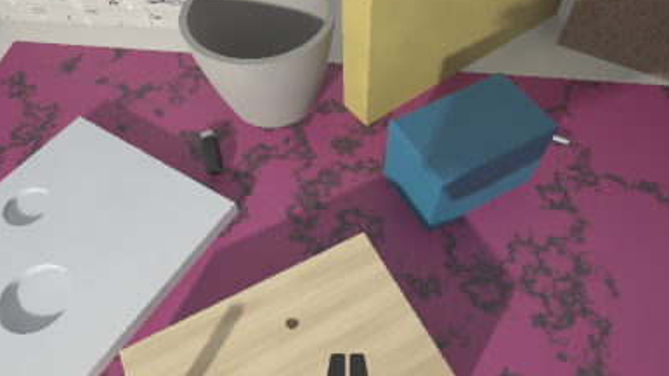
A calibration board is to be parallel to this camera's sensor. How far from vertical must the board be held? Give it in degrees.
56 degrees.

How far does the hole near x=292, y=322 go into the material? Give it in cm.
0.4 cm.

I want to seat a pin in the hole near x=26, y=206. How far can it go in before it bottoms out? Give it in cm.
0.4 cm.

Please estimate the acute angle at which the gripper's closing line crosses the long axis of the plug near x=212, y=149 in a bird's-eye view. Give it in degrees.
72 degrees.

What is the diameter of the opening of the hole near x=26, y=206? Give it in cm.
2.5 cm.

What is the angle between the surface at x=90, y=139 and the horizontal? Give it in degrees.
0 degrees.

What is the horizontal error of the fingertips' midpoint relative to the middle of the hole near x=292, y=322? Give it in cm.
4.0 cm.

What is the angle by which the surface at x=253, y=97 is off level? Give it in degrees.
77 degrees.

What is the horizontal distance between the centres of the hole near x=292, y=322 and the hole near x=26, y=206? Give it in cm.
17.2 cm.

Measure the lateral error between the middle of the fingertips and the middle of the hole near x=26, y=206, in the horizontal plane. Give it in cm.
20.8 cm.

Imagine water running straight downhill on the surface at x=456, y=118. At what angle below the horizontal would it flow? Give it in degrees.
0 degrees.

